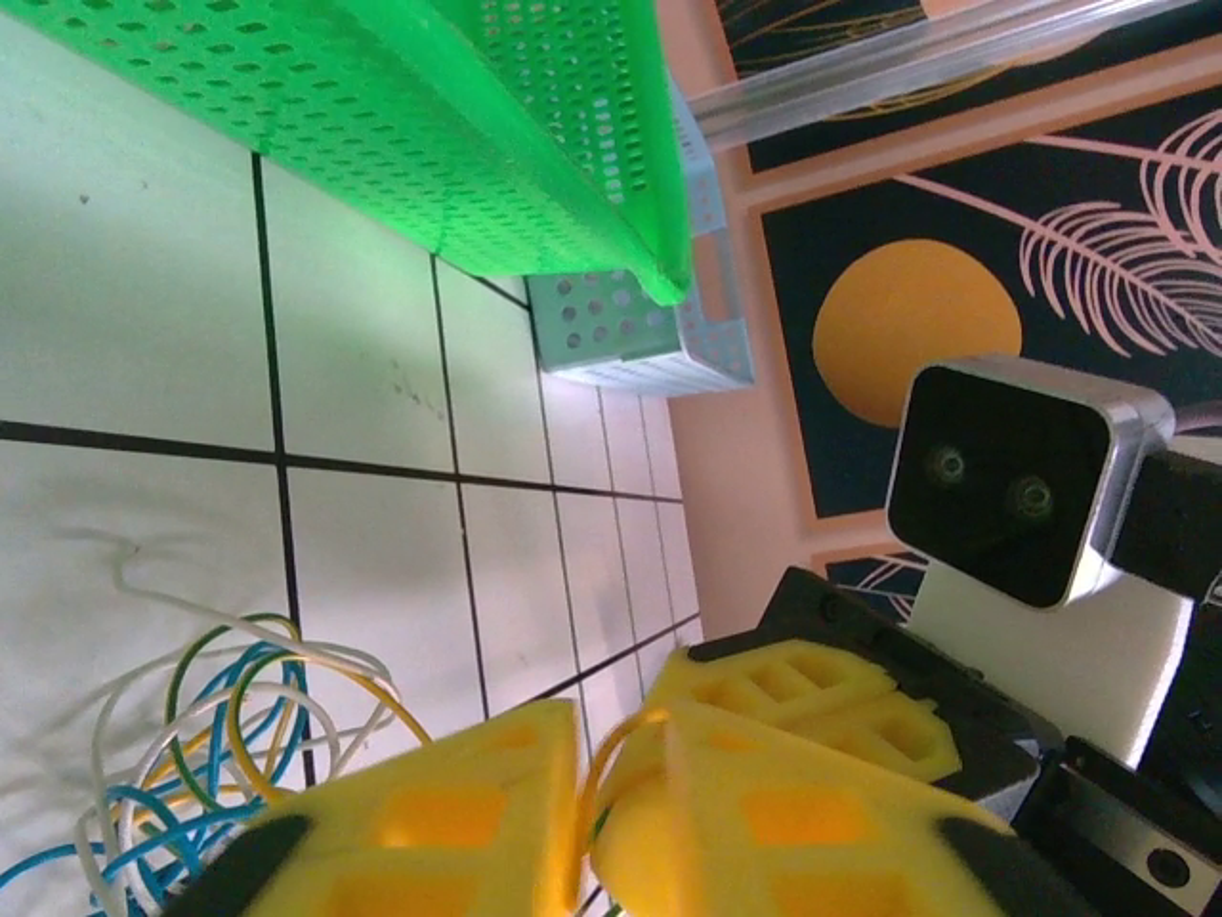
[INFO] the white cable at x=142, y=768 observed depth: 15.5 centimeters
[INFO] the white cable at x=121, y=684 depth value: 16.1 centimeters
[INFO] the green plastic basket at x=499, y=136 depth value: 16.7 centimeters
